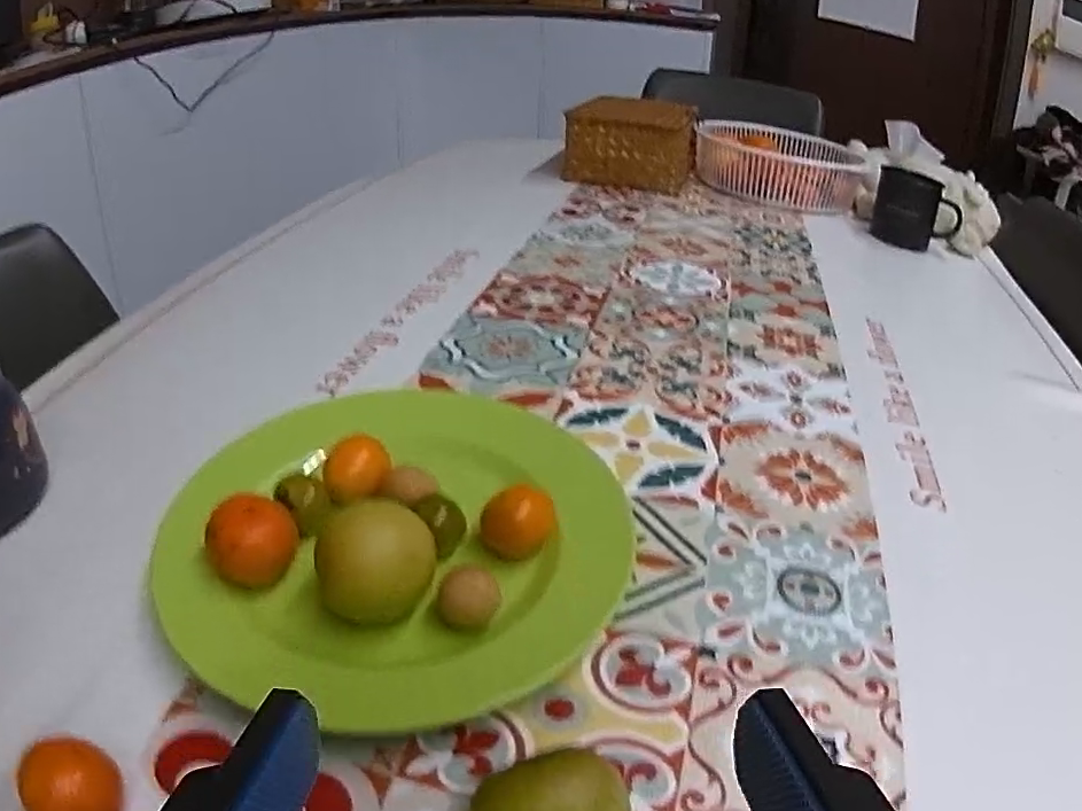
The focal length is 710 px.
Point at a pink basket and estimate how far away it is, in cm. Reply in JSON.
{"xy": [781, 164], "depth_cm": 79.0}
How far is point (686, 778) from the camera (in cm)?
24.2
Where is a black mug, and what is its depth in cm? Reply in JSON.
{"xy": [910, 207], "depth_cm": 73.0}
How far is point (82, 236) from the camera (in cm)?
93.9
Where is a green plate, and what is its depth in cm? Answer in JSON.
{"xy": [219, 634], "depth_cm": 26.5}
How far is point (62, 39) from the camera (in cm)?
94.6
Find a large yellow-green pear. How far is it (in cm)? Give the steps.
Location: (376, 562)
Opposite edges: (363, 501), (387, 626)
Apparent size = √((387 - 363)² + (626 - 501)²) = 127 px
Physical size ≈ 5.0 cm
Depth = focal length × physical size / apparent size = 710 × 5.0 / 127 = 28.0 cm
